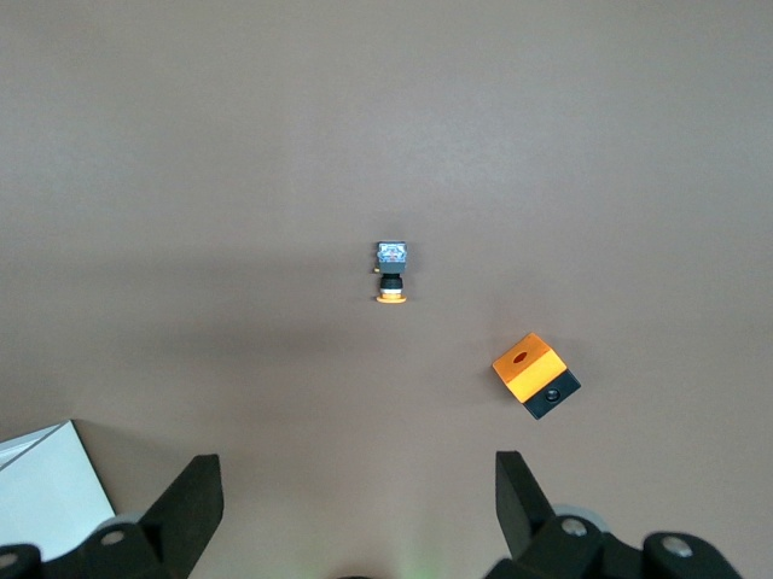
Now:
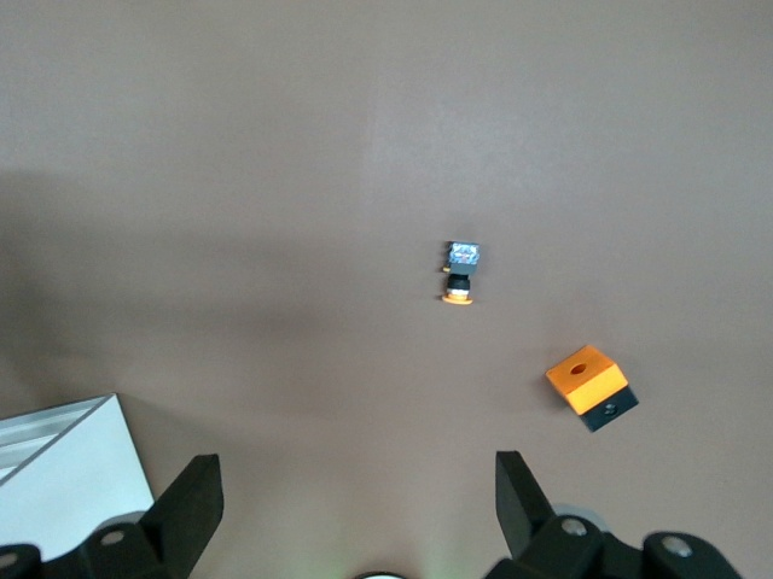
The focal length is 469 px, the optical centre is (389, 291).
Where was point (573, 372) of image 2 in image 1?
[515, 360]
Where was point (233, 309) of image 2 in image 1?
[175, 327]
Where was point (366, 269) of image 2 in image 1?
[300, 277]
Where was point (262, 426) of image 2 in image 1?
[217, 440]
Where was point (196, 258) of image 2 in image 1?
[134, 281]
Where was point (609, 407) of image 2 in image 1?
[551, 392]
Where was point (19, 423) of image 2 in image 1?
out of view
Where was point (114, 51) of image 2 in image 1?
[31, 88]
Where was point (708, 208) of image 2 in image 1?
[635, 185]
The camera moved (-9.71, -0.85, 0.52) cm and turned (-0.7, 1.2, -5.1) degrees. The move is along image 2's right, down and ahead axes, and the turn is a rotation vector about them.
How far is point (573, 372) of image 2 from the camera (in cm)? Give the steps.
Match in image 1: (515, 360)
Lens distortion: small
Corrected for the turn = (515, 360) rotated by (0.7, -1.2, 5.1) degrees = (498, 364)
Disparity in x = 498 - 573 = -75 px
Pixels from centre = 498 - 389 = 109 px
Depth = (focal length × move right - pixels from centre × move ahead) / disparity = (469 × (-9.71) - 109 × 0.52) / (-75) = (-4553.99 - 56.68) / (-75) = -4610.67 / (-75) = 61.5 cm
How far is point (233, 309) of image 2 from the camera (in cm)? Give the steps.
Match in image 1: (175, 327)
Lens distortion: small
Corrected for the turn = (175, 327) rotated by (0.7, -1.2, 5.1) degrees = (161, 302)
Disparity in x = 161 - 233 = -72 px
Pixels from centre = 161 - 389 = -228 px
Depth = (focal length × move right - pixels from centre × move ahead) / disparity = (469 × (-9.71) - (-228) × 0.52) / (-72) = (-4553.99 - (-118.56)) / (-72) = -4435.43 / (-72) = 61.6 cm
